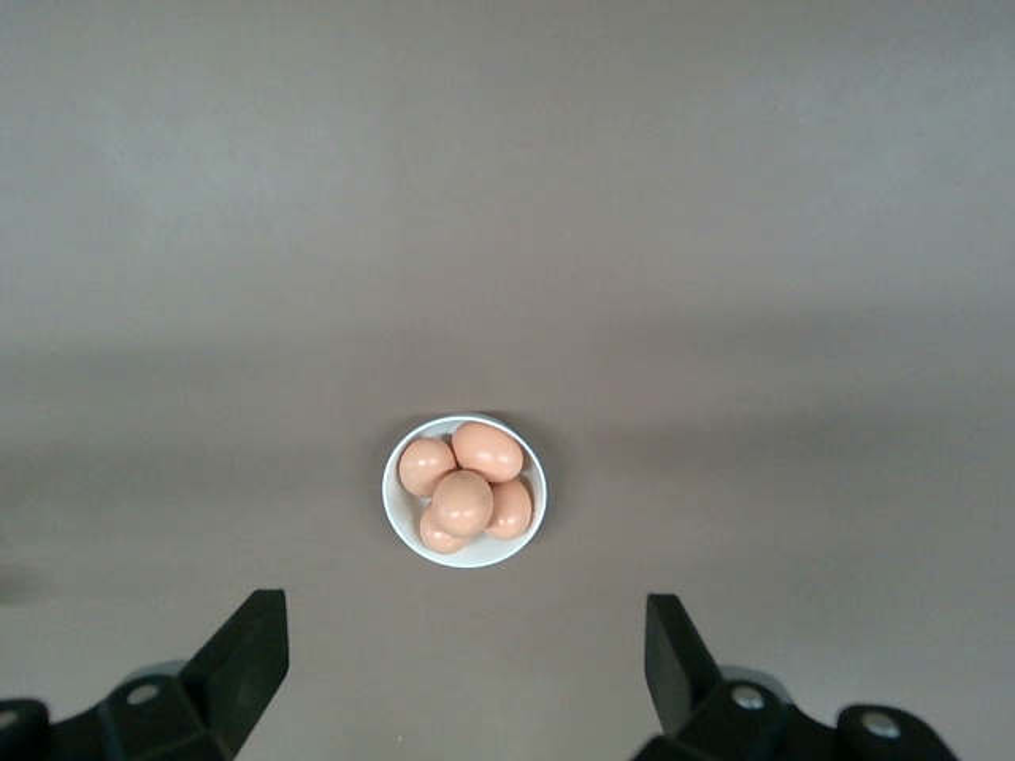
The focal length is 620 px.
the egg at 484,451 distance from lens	44.1 centimetres
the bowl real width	12.1 centimetres
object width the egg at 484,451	3.3 centimetres
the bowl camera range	46.7 centimetres
